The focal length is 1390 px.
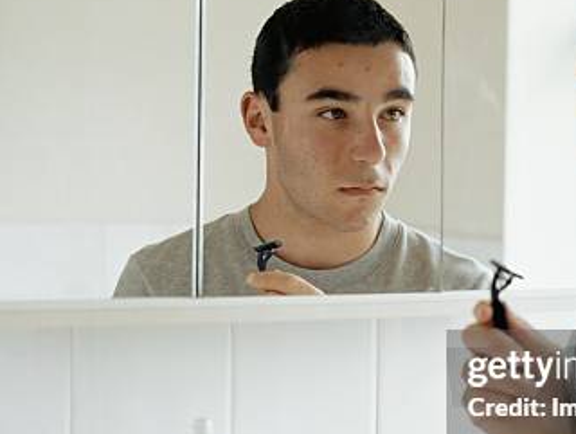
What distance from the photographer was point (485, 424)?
3.76 feet

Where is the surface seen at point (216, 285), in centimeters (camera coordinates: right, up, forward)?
(-7, -6, 128)

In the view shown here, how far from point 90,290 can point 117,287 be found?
0.08 ft

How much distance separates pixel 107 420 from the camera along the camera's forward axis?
1351mm

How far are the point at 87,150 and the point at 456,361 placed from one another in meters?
0.50

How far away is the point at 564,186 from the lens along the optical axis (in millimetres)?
1449

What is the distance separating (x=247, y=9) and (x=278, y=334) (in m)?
0.34

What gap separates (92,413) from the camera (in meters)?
1.35

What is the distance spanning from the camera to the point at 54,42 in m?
1.22

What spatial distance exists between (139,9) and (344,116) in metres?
0.22

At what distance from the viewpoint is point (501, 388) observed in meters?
1.14

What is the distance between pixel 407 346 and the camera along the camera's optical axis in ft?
4.90

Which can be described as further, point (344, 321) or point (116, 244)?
point (344, 321)

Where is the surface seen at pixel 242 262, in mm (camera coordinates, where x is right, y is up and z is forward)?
(-43, -42, 1296)

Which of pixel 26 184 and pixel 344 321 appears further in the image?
pixel 344 321

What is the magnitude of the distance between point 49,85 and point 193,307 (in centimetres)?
23

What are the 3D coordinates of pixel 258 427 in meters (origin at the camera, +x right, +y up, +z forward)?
(-0.03, -0.21, 1.42)

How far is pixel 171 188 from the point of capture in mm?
1264

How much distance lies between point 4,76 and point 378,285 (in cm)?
41

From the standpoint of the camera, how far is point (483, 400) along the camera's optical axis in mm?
1162
